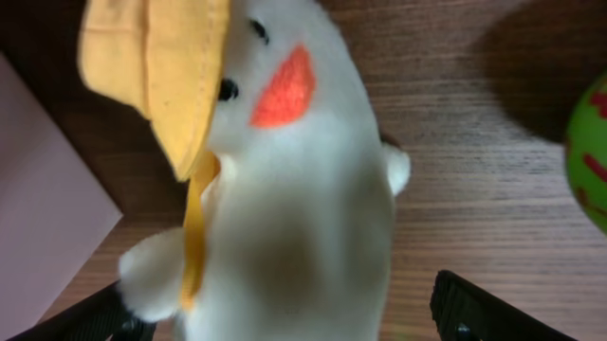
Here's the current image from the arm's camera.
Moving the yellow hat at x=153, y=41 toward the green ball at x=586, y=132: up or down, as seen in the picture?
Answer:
Down
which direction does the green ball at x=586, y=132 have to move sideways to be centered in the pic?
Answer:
Left
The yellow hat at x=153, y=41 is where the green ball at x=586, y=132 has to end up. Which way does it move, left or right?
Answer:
Left
